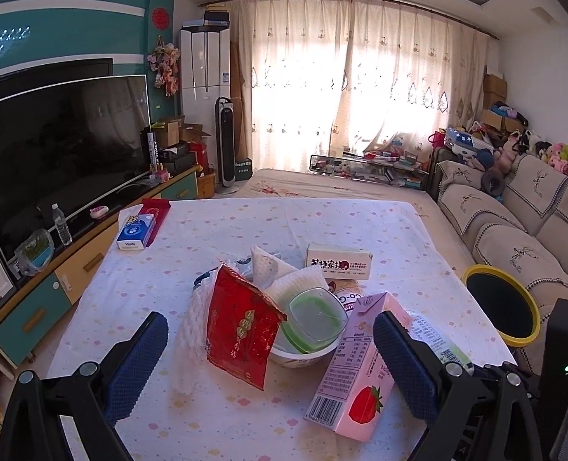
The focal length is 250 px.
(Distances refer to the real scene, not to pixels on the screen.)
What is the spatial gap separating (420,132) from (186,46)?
262.2 cm

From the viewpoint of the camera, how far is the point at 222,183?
2.514m

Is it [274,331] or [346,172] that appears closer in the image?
[274,331]

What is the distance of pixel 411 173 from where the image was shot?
2.379 meters

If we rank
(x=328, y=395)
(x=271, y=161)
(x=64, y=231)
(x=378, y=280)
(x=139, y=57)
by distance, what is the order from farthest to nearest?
(x=271, y=161) > (x=139, y=57) > (x=64, y=231) > (x=378, y=280) > (x=328, y=395)

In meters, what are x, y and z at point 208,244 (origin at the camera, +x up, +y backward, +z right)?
(-0.022, -0.412, -0.127)

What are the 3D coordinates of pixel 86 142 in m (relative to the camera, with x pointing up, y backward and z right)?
(0.597, -1.202, -1.255)

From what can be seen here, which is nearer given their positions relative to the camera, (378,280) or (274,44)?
(378,280)

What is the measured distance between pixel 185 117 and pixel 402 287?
2529 mm

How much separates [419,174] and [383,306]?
103.61 inches

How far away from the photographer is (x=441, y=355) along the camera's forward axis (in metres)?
0.176

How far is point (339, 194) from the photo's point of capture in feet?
6.820

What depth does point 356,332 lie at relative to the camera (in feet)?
0.621

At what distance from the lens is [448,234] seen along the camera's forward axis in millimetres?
1579

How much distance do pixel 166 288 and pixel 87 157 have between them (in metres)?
1.551

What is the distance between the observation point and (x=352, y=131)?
8.735 ft

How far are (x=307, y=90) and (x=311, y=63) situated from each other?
0.332m

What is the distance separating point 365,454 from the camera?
0.475 feet

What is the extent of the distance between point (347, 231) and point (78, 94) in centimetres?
169.4

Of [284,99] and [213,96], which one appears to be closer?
[213,96]

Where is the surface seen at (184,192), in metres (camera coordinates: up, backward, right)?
(0.326, -1.982, -0.824)

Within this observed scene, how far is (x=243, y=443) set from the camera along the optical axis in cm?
15.5

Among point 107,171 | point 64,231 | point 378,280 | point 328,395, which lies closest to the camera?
point 328,395
